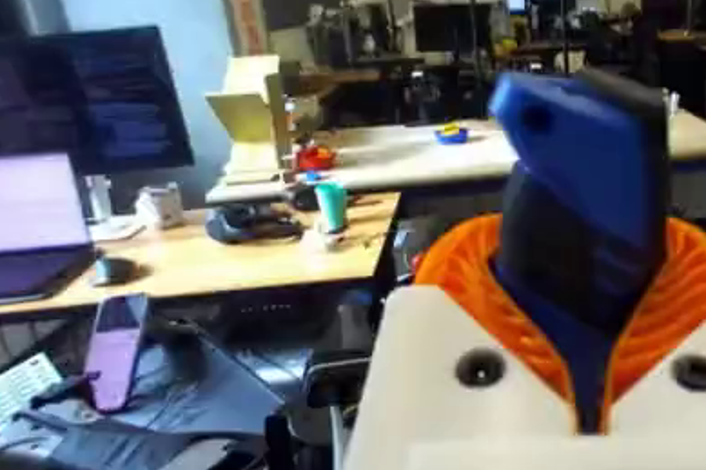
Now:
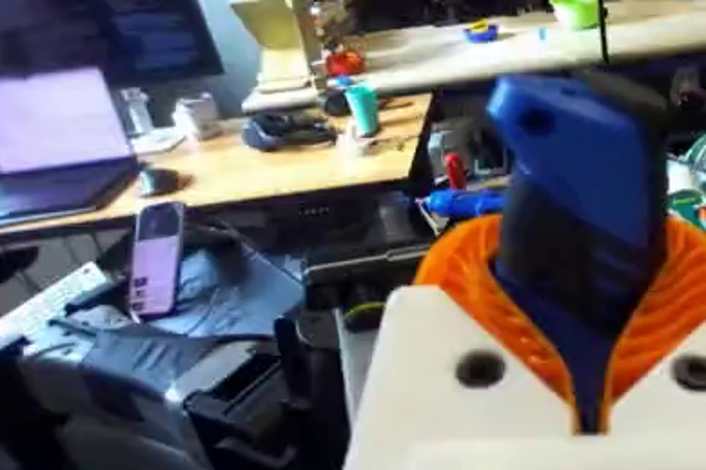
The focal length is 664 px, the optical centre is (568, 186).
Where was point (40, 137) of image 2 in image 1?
out of view
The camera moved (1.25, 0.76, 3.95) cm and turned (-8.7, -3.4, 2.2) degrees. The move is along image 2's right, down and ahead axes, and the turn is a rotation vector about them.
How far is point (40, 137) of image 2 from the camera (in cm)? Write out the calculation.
In image 1: out of view, so can't triangulate
Depth ≈ 157.2 cm
